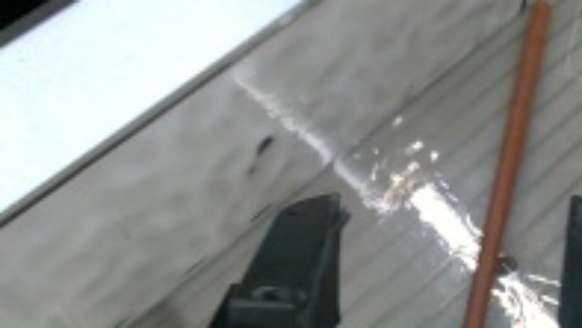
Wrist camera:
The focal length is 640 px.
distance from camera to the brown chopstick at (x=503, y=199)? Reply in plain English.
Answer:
The scene depth at the brown chopstick at (x=503, y=199) is 0.214 metres.
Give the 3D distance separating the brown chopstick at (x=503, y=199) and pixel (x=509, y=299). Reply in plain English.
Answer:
The segment joining the brown chopstick at (x=503, y=199) and pixel (x=509, y=299) has a length of 0.035 metres.
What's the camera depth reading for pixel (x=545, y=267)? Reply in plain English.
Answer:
The camera sees pixel (x=545, y=267) at a depth of 0.202 metres.
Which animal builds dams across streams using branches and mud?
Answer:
Beavers build dams out of branches and mud.
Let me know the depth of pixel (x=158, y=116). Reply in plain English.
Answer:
Pixel (x=158, y=116) appears at a camera distance of 0.179 metres.
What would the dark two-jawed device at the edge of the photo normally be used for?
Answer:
Grasping and picking up objects
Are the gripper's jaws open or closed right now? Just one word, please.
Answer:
Open
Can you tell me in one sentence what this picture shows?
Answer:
A dark gripper is poised over a shiny, ridged grey metal surface with a thin reddish-brown stick lying on it and a bright white area in the upper left corner.
